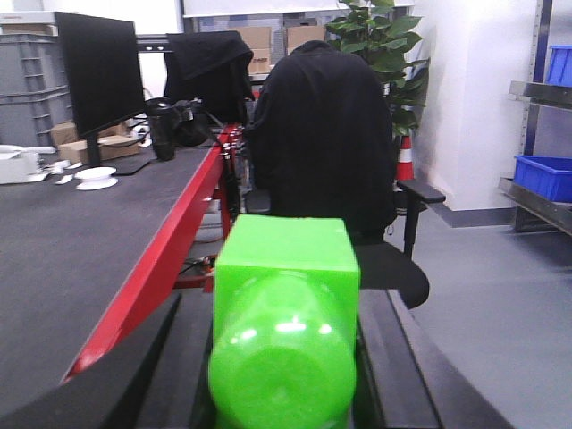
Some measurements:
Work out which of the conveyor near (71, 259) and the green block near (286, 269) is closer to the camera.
The green block.
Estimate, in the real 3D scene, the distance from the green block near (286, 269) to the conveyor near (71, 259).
Around 844 mm.
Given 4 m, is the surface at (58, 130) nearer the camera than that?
Yes.
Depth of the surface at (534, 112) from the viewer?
Around 2431 mm.
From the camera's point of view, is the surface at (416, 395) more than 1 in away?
Yes.
